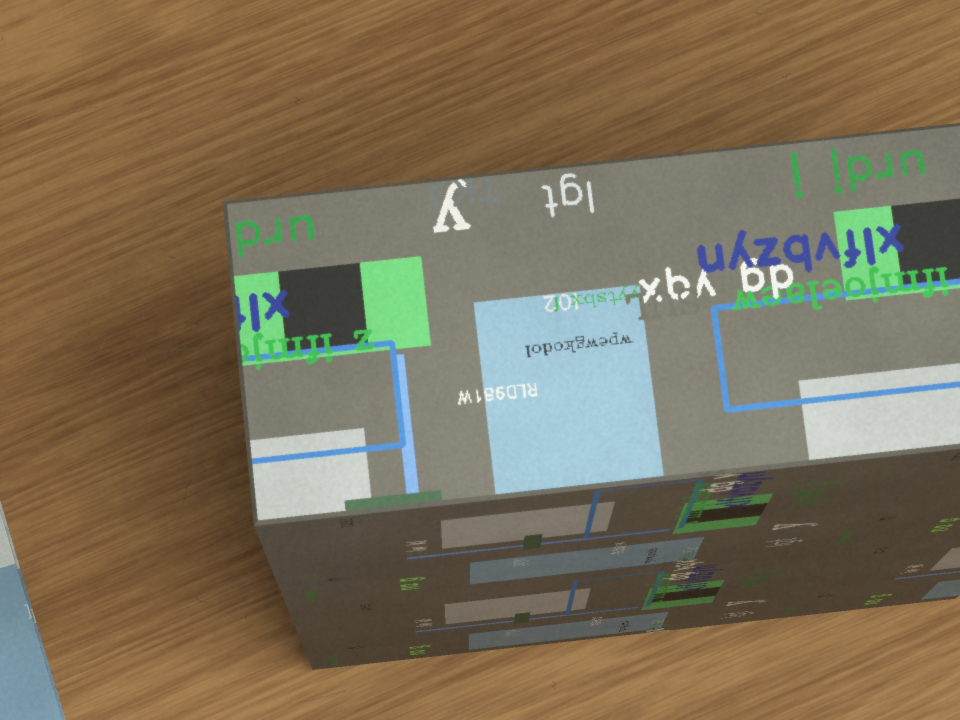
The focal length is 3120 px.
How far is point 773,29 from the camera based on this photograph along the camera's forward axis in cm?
78.3

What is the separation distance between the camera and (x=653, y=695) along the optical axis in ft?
2.45

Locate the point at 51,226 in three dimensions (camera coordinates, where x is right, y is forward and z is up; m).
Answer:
(-0.106, 0.771, 0.033)

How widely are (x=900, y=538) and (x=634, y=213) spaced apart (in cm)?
12.5

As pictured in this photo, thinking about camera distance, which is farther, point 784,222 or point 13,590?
point 13,590

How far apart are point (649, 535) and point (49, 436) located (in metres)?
0.21

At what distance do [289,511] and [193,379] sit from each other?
22.9cm

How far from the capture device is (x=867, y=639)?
2.461 feet

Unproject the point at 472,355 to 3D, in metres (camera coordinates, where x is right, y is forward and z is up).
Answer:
(-0.001, 0.544, 0.001)

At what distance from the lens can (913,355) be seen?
0.55 meters

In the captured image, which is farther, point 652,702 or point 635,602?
point 652,702

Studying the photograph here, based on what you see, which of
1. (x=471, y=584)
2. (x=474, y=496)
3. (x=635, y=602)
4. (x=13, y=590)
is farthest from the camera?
(x=13, y=590)

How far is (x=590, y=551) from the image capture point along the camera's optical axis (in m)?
0.61

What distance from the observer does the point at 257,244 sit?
1.800ft

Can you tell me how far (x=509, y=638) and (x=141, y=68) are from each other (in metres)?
0.17

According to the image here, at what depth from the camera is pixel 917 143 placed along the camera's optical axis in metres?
0.55

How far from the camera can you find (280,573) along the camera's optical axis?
0.59m

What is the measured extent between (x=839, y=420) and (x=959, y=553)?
5.56 inches

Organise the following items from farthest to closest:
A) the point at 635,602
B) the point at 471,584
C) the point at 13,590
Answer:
the point at 13,590, the point at 635,602, the point at 471,584

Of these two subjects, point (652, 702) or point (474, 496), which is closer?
point (474, 496)

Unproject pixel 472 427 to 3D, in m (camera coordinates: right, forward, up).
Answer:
(-0.001, 0.542, -0.012)

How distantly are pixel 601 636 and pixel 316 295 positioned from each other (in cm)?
22.2

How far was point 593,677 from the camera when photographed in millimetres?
748
